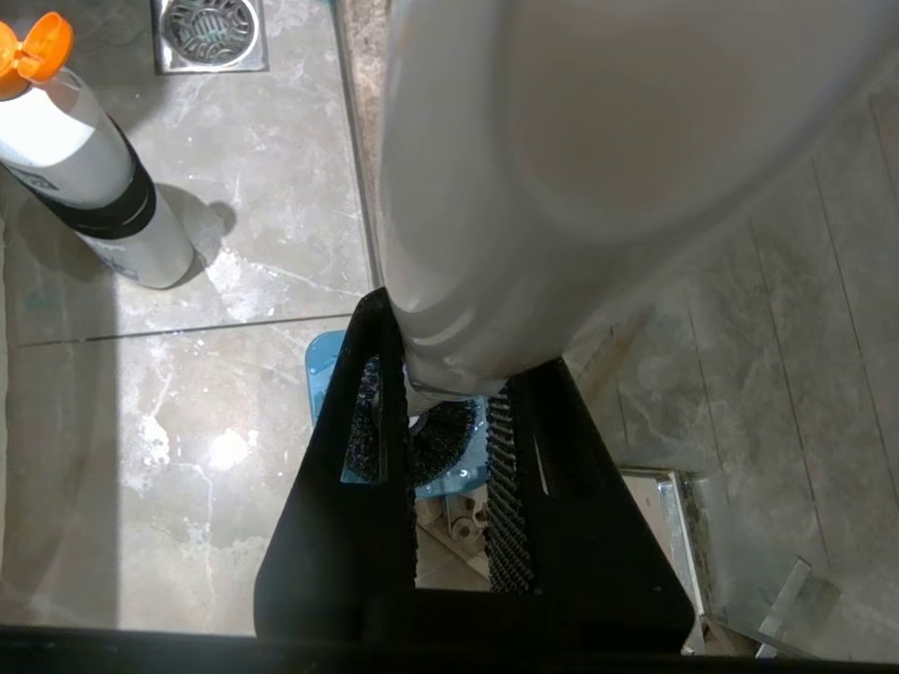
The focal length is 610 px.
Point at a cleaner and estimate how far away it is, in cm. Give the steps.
Location: (46, 129)
Endpoints: (18, 179), (115, 126)
Span in pixels = √((115 - 18)² + (179 - 126)²) = 111 px
Physical span ≈ 5.6 cm
Distance from the camera = focal length × physical span / span in pixels = 610 × 5.6 / 111 = 30.8 cm
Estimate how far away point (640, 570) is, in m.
0.074
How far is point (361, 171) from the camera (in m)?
0.533
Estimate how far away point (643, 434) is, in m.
0.533
